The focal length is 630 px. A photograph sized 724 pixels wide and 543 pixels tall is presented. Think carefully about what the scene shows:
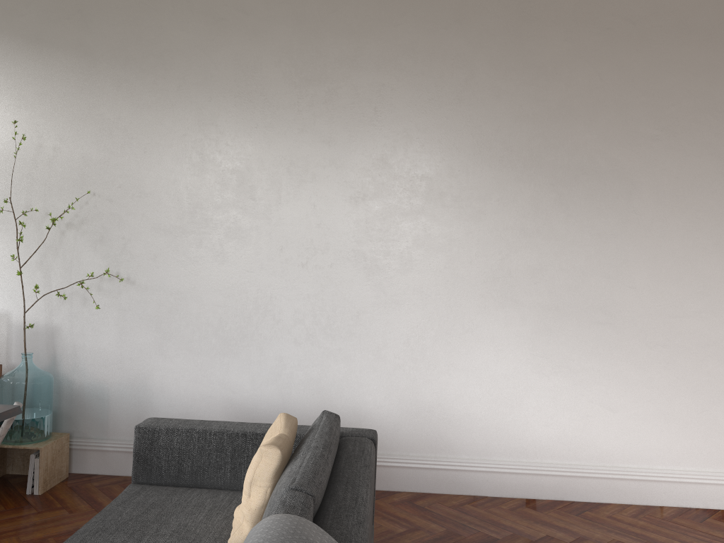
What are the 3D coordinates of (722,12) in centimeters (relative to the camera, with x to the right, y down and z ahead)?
(234, -177, 407)

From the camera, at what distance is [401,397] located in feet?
13.9

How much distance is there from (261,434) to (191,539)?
729 millimetres

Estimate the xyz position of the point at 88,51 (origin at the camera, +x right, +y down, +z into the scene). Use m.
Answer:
(-1.86, -1.58, 4.25)

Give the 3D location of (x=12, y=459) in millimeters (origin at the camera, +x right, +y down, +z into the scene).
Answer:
(-2359, 1179, 4229)

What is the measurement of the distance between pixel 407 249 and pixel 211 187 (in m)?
1.39

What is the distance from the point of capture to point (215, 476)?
3.17 meters

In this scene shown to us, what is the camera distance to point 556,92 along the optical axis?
412 cm

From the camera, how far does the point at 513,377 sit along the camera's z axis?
165 inches

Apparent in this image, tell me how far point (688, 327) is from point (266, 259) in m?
2.83

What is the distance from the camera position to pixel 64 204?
428 centimetres

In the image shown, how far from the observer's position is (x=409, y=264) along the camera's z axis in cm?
420

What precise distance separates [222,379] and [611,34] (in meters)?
3.45

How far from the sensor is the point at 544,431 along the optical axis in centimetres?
419

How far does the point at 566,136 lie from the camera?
4.13m

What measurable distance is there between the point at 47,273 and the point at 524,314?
3.26 m

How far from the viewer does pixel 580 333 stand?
4.16m

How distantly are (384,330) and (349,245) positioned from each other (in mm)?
616
